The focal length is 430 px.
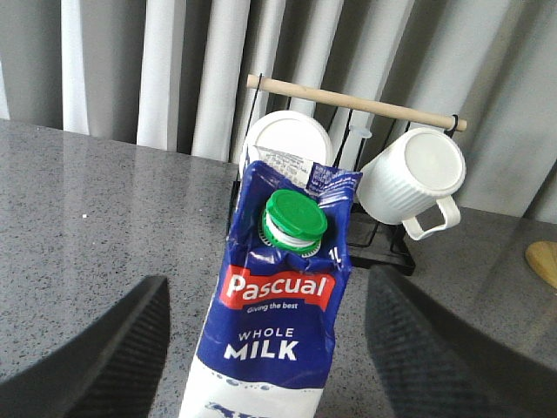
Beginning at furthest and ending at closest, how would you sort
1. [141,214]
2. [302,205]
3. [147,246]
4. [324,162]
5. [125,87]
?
[125,87] > [141,214] > [147,246] > [324,162] > [302,205]

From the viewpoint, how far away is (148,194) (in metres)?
0.536

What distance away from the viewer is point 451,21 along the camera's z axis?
583mm

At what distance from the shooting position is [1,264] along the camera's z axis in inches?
15.23

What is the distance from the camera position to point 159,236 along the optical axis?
1.536 ft

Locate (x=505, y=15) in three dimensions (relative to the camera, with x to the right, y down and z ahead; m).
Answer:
(0.287, -0.221, 0.545)

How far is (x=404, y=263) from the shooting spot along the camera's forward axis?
50.7cm

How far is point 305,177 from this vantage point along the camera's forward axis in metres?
0.229

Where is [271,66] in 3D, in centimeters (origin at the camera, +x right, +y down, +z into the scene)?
(-1.1, -17.0, 58.9)

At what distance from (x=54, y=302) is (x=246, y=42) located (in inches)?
15.65

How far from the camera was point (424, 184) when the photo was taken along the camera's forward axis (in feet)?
1.361

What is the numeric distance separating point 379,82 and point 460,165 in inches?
8.25

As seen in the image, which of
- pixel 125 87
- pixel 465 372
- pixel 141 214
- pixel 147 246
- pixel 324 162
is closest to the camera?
pixel 465 372

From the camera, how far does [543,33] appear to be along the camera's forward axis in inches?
23.23

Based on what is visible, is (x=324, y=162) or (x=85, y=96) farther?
(x=85, y=96)

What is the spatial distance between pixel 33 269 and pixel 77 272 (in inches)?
1.43

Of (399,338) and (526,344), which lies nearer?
(399,338)

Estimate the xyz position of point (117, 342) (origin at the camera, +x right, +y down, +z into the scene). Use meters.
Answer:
(-0.030, 0.028, 0.079)

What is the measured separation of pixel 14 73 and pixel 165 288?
62.4 cm

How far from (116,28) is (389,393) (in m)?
0.603

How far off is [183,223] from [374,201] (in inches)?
8.72

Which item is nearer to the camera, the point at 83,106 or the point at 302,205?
the point at 302,205

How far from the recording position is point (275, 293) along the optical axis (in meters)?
0.196
